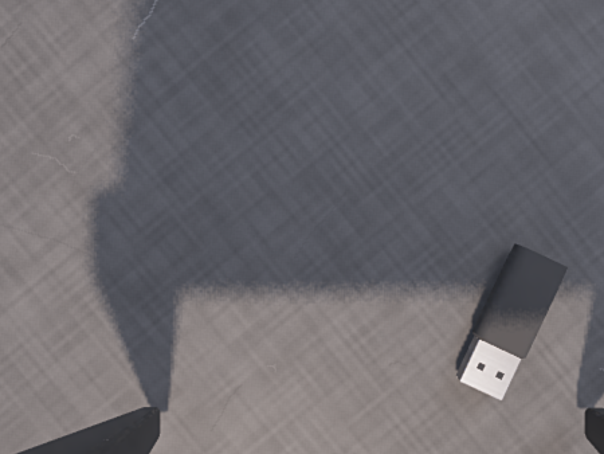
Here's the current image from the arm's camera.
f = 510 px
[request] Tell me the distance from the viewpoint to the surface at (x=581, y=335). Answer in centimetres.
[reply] That's 13.0cm.
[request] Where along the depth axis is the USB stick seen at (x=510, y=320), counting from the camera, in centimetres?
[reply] Roughly 12.4cm.
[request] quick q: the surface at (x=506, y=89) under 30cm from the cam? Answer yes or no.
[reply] Yes.
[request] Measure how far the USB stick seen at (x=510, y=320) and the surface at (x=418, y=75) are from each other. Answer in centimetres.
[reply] Around 6.7cm.
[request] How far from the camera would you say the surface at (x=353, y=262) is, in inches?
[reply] The depth is 5.2in.
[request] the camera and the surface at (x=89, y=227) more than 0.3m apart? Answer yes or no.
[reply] No.
